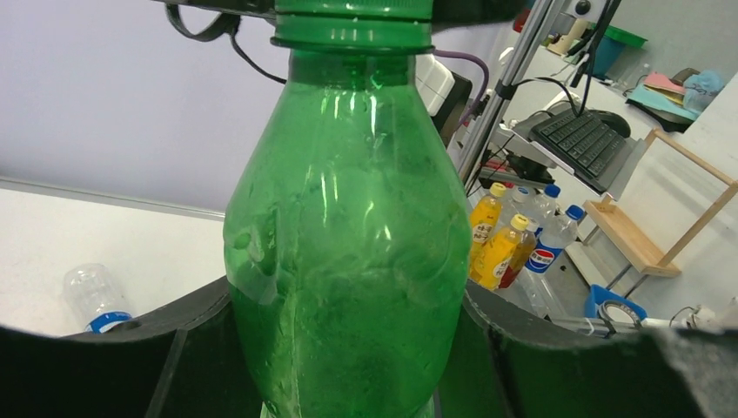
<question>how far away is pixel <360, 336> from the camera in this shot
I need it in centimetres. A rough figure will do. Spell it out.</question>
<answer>eight centimetres</answer>
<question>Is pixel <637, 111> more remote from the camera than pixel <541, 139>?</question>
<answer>yes</answer>
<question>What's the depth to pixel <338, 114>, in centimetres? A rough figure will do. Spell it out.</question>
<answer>seven centimetres</answer>
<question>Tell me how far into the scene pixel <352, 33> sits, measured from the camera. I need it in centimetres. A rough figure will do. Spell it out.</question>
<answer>seven centimetres</answer>
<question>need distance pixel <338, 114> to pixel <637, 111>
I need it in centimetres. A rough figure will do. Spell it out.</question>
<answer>two hundred ninety centimetres</answer>
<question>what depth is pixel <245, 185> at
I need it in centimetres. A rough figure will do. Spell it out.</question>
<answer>eight centimetres</answer>
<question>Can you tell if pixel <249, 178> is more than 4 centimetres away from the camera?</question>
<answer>yes</answer>
